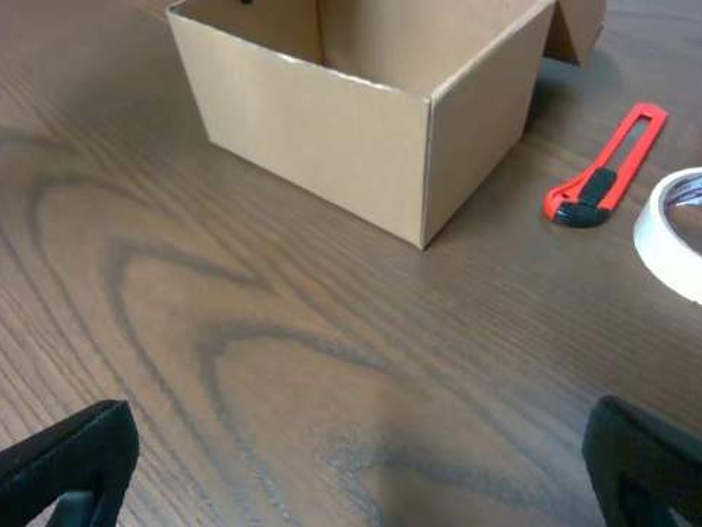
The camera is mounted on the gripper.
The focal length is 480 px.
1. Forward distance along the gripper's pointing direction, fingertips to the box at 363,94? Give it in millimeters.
164 mm.
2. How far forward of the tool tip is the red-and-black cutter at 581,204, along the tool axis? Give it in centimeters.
20.2 cm.
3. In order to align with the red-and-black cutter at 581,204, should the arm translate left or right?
Right.
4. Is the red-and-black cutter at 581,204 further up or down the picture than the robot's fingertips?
Up.
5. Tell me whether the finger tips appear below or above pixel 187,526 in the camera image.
Above.
